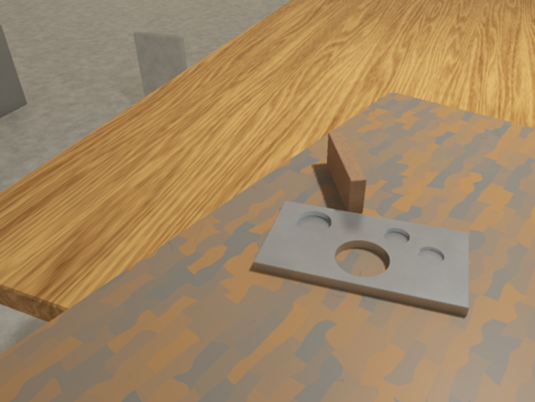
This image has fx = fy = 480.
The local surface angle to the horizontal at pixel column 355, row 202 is 90 deg.
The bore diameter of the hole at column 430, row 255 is 2.3 cm.
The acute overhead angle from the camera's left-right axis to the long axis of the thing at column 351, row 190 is 84 deg.
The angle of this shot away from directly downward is 55 deg.
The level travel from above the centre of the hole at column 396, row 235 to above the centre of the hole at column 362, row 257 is 4.7 cm.
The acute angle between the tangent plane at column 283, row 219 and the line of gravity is 90 deg.
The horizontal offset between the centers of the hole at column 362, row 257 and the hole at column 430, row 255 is 6.1 cm.
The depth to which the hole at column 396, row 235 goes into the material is 0.5 cm.
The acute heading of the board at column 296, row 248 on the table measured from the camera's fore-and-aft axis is 70 deg.
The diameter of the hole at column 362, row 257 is 4.8 cm.
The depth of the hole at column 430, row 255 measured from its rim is 0.3 cm.
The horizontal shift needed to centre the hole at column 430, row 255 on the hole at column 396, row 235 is 3.7 cm.
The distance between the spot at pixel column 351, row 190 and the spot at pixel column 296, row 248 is 8.6 cm.
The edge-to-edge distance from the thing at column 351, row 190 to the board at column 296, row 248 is 0.6 cm.
